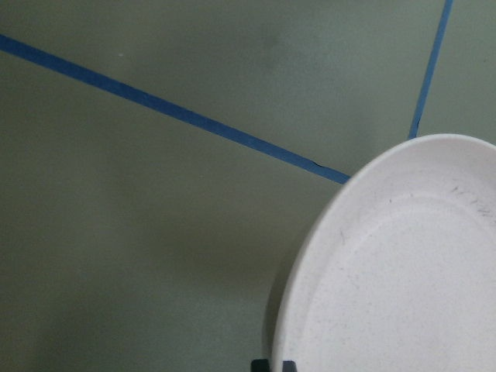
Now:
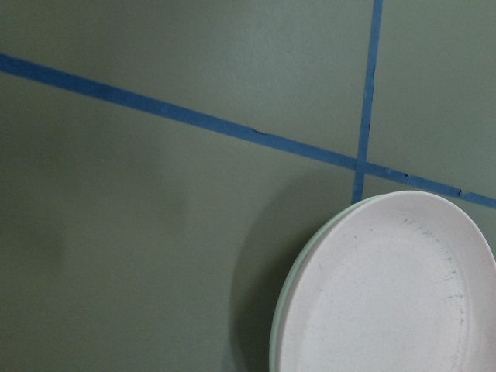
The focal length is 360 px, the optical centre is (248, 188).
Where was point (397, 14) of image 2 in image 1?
[436, 97]
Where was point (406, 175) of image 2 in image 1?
hidden
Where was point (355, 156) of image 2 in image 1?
hidden
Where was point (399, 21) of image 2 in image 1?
[437, 102]
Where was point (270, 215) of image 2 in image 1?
hidden
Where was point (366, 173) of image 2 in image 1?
hidden
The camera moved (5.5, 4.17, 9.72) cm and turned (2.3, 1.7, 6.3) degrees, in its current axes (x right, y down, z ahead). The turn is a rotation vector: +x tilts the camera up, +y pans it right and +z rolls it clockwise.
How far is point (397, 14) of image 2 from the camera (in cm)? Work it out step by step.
Same point in image 1: (436, 97)
Lens distortion: small
With the camera's turn undone = (436, 97) rotated by (-2.3, -1.7, -6.3) degrees = (411, 94)
Shift in y = 94 - 14 = 80 px
Pixels from centre = 94 - 188 = -94 px
Depth = (focal length * move down - pixels from centre * move ahead) / shift = (360 * 4.17 - (-94) * 9.72) / 80 = (1501.2 - (-913.68)) / 80 = 2414.88 / 80 = 30.2 cm
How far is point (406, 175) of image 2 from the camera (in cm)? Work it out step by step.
Same point in image 1: hidden, so can't triangulate
Depth ≈ 30.1 cm
